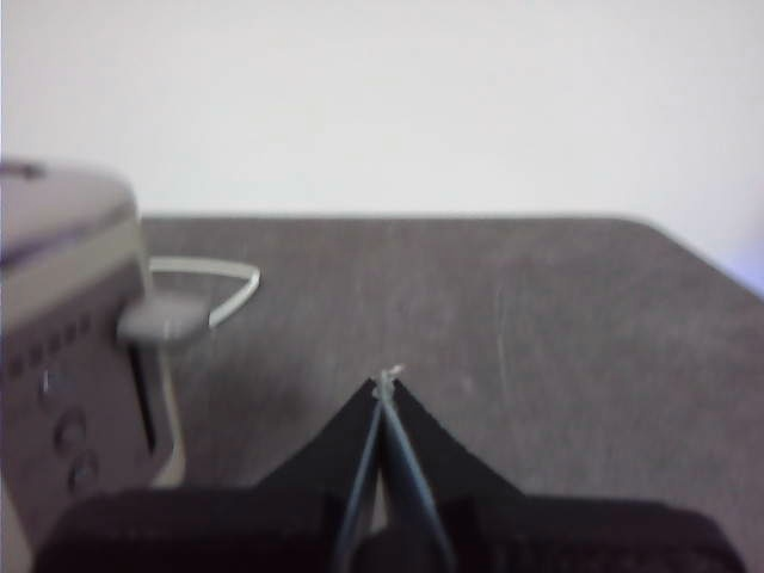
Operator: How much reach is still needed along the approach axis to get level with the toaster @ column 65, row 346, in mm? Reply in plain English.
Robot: Along where the gripper points, the separation between its tips and the toaster @ column 65, row 346 is 51 millimeters.
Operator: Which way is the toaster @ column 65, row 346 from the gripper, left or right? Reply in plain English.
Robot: To reach the toaster @ column 65, row 346, the hand has to go left.
